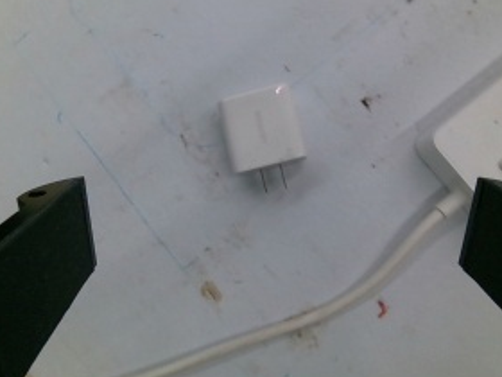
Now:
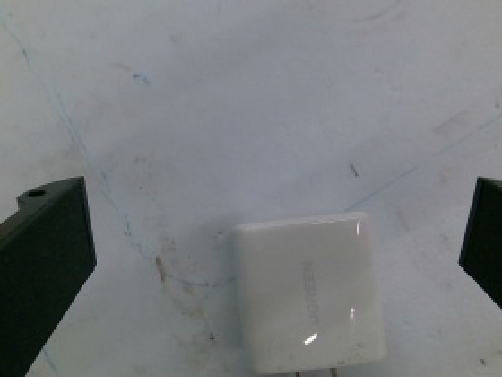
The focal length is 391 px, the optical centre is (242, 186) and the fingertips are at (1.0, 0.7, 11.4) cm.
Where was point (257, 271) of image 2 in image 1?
[231, 121]
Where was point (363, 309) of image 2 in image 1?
[289, 130]
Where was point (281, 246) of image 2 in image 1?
[242, 106]
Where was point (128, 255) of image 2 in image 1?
[164, 135]
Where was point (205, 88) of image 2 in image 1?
[195, 35]
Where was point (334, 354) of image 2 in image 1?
[277, 155]
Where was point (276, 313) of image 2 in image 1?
[244, 139]
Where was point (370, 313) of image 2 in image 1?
[292, 131]
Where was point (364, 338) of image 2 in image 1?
[292, 144]
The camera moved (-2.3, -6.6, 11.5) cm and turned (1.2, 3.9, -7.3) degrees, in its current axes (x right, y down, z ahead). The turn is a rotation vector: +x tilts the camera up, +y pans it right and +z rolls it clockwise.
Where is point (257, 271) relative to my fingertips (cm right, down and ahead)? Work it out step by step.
Same point in image 1: (231, 121)
Lens distortion: small
Without the rotation = (231, 121) rotated by (-1.2, -3.9, 7.3) degrees = (212, 127)
Disparity in y = 127 - 271 = -144 px
Pixels from centre = 127 - 186 = -59 px
Depth = (focal length · move down - pixels from centre · move ahead) / disparity = (391 · (-6.6) - (-59) · 11.5) / (-144) = (-2580.6 - (-678.5)) / (-144) = -1902.1 / (-144) = 13.2 cm
Right of the camera = (x - centre x) · depth / focal length = (257 - 242) · 13.2 / 391 = 0.5 cm
Down from the camera = (y - centre y) · depth / focal length = (271 - 186) · 13.2 / 391 = 2.9 cm
Offset = (right, down, depth) - fingertips = (0.5, 2.9, 13.2) - (1.0, 0.7, 11.4) = (-0.5, 2.2, 1.8) cm
Would closing now pinch that exact spot? no
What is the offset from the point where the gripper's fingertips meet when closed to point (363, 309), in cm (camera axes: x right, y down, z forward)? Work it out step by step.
Same point in image 1: (289, 130)
Lens distortion: small
Without the rotation = (289, 130) rotated by (-1.2, -3.9, 7.3) degrees = (268, 143)
Disparity in y = 143 - 309 = -166 px
Pixels from centre = 143 - 186 = -43 px
Depth = (focal length · move down - pixels from centre · move ahead) / disparity = (391 · (-6.6) - (-43) · 11.5) / (-166) = (-2580.6 - (-494.5)) / (-166) = -2086.1 / (-166) = 12.6 cm
Right of the camera = (x - centre x) · depth / focal length = (363 - 242) · 12.6 / 391 = 3.9 cm
Down from the camera = (y - centre y) · depth / focal length = (309 - 186) · 12.6 / 391 = 4.0 cm
Offset = (right, down, depth) - fingertips = (3.9, 4.0, 12.6) - (1.0, 0.7, 11.4) = (2.9, 3.3, 1.2) cm
Would closing now pinch that exact spot? no
